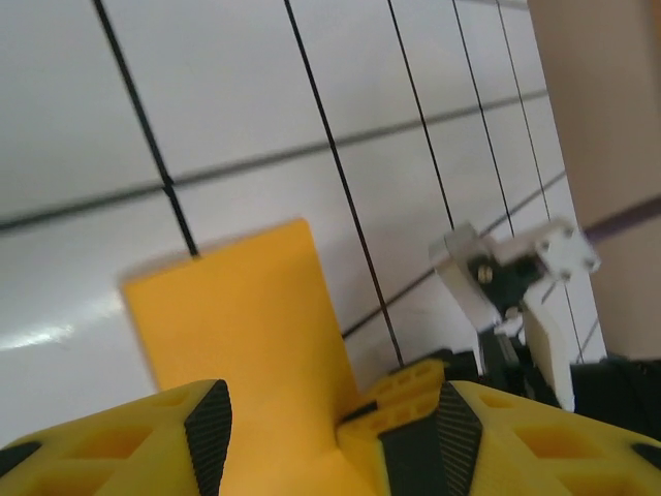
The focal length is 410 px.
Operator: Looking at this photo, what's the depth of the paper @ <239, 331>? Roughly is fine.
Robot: Estimated at 0.18 m.
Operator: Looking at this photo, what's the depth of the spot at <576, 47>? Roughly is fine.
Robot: Estimated at 0.52 m.
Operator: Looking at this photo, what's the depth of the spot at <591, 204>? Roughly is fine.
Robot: Estimated at 0.57 m.
